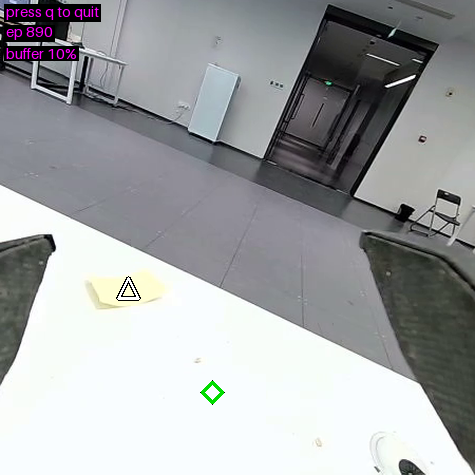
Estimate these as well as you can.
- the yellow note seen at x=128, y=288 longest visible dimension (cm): 8.8
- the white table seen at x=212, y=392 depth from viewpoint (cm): 29.7
